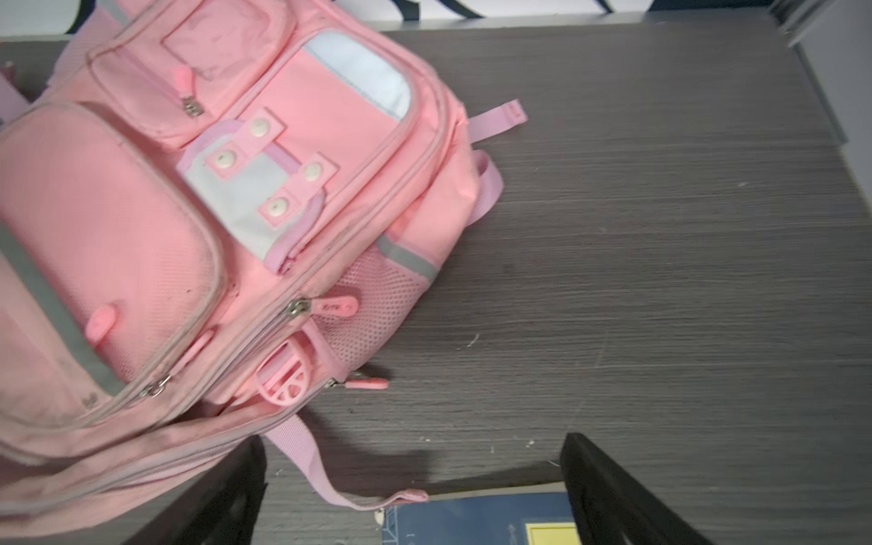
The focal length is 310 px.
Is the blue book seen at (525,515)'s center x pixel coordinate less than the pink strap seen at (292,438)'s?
no

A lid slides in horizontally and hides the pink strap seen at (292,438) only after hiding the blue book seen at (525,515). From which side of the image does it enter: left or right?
right

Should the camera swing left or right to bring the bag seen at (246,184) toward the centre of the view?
left

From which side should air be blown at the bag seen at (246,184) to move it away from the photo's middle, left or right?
right

